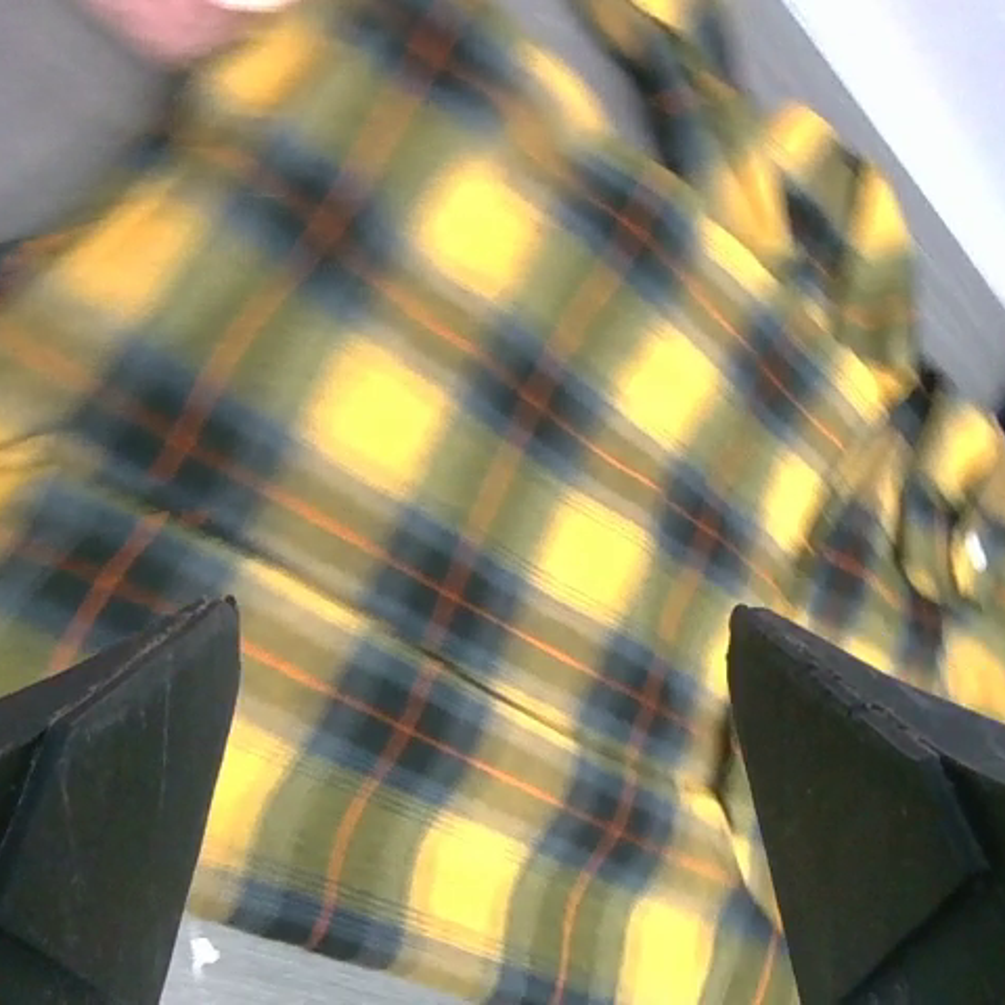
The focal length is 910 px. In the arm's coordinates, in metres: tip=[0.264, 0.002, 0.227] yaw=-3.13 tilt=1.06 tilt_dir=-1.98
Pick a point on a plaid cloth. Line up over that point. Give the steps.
Plaid cloth: at (449, 382)
Spot straight below the gripper: (136, 580)
Gap right in the picture: about 0.129 m
Gap up in the picture: about 0.085 m
Picture right, in the arm's axes = (cos(yaw), sin(yaw)) = (cos(-3.13), sin(-3.13)) = (-1.000, -0.012)
Picture up, in the arm's axes = (-sin(yaw), cos(yaw)) = (0.012, -1.000)
Move = gap right * picture right + gap up * picture up = 0.129 * (-1.000, -0.012) + 0.085 * (0.012, -1.000) = (-0.128, -0.087) m
Target = tip + move = (0.264, 0.002) + (-0.128, -0.087) = (0.136, -0.085) m
Distance to move = sqrt((-0.128)^2 + (-0.087)^2) = 0.155 m
Lined up already (within 0.02 m)? 0.155 >= 0.02, so no
